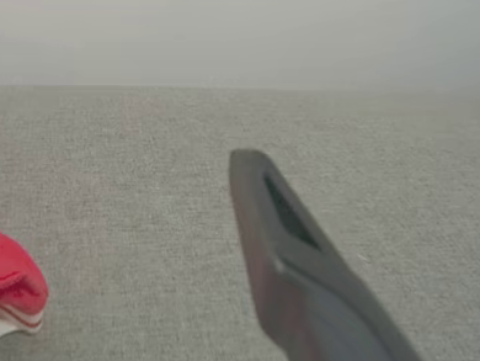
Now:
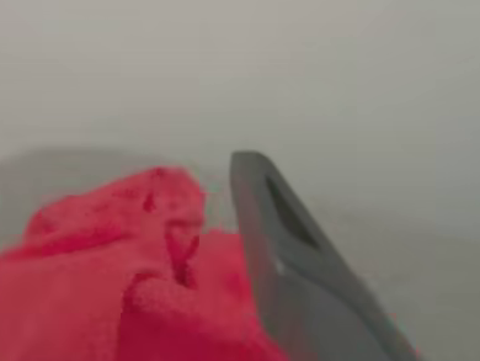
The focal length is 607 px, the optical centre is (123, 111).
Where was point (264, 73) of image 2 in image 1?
out of view
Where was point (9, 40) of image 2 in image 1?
out of view
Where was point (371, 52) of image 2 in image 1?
out of view
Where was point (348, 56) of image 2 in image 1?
out of view
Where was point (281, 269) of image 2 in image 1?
on the gripper
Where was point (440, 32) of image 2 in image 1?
out of view
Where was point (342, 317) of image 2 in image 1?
on the gripper
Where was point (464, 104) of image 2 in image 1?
out of view
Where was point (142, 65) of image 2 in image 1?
out of view
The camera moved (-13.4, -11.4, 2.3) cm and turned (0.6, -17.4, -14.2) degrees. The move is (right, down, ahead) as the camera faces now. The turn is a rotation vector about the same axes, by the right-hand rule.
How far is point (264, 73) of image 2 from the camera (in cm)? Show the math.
In image 1: out of view, so can't triangulate
Depth by eye ~ 57.7 cm
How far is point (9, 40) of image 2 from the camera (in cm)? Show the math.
In image 1: out of view, so can't triangulate
Depth by eye ~ 64.5 cm
